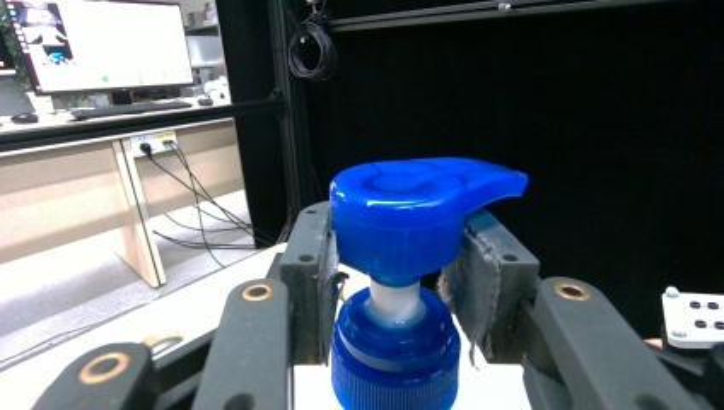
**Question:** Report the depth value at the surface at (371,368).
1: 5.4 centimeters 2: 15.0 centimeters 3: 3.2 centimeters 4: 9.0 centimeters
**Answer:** 4: 9.0 centimeters

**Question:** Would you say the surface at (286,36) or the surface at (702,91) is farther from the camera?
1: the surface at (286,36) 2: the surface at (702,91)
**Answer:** 1: the surface at (286,36)

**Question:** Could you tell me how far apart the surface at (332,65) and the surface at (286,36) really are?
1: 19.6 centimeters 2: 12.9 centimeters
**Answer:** 1: 19.6 centimeters

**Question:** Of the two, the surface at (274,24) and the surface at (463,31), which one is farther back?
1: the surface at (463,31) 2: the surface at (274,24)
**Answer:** 2: the surface at (274,24)

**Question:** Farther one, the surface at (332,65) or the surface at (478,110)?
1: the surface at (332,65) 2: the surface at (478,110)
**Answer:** 1: the surface at (332,65)

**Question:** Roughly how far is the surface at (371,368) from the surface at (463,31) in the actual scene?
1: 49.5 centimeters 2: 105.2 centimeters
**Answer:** 2: 105.2 centimeters

